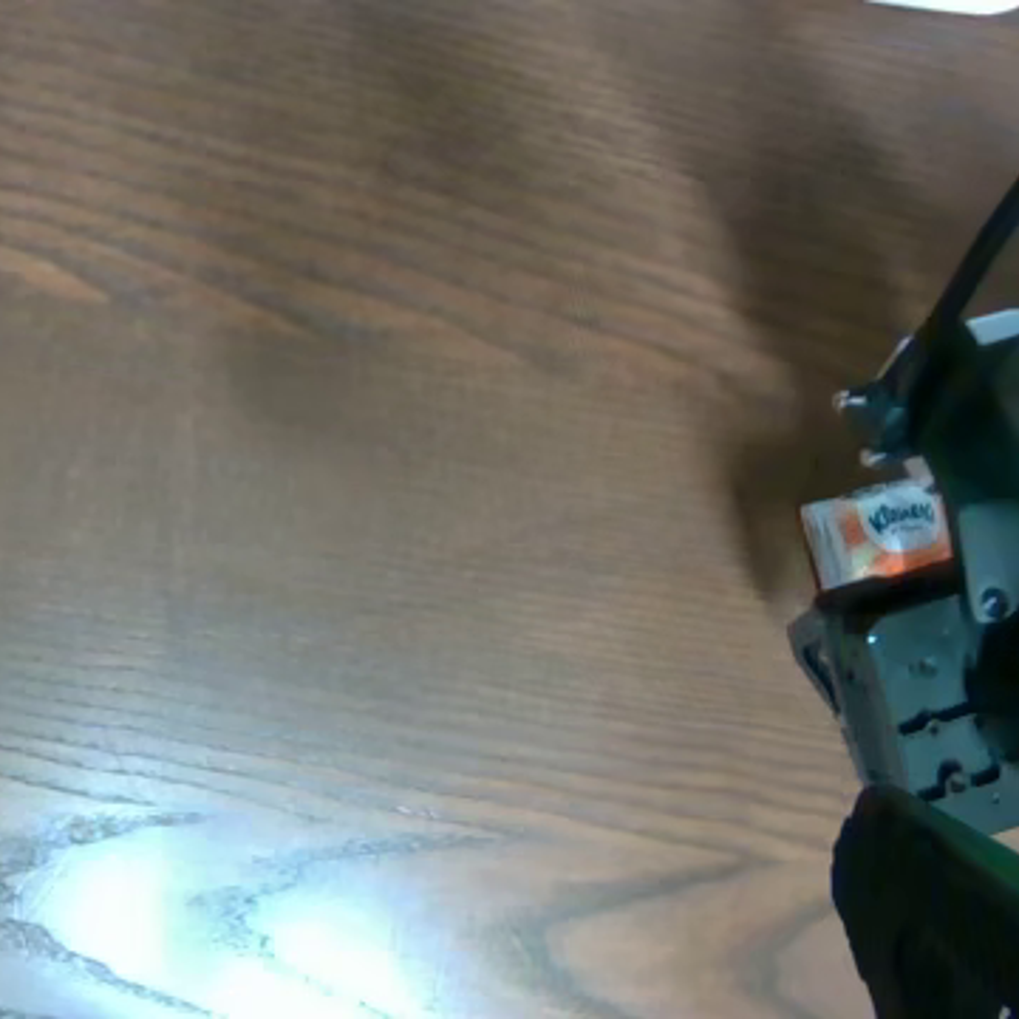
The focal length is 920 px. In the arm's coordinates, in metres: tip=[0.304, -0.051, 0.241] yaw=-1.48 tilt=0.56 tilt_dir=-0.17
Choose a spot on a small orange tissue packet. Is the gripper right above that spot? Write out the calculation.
Small orange tissue packet: at (876, 533)
Spot straight below the gripper: (283, 656)
Gap right in the image ~ 0.218 m
Gap up in the image ~ 0.047 m
Image right, in the arm's axes = (cos(yaw), sin(yaw)) = (cos(-1.48), sin(-1.48)) = (0.091, -0.996)
Image up, in the arm's axes = (-sin(yaw), cos(yaw)) = (0.996, 0.091)
Move = gap right * image right + gap up * image up = 0.218 * (0.091, -0.996) + 0.047 * (0.996, 0.091) = (0.067, -0.213) m
Target = tip + move = (0.304, -0.051) + (0.067, -0.213) = (0.371, -0.264) m
Length of the move = sqrt(0.067**2 + (-0.213)**2) = 0.223 m
Lined up (within 0.02 m)? 0.223 >= 0.02, so no
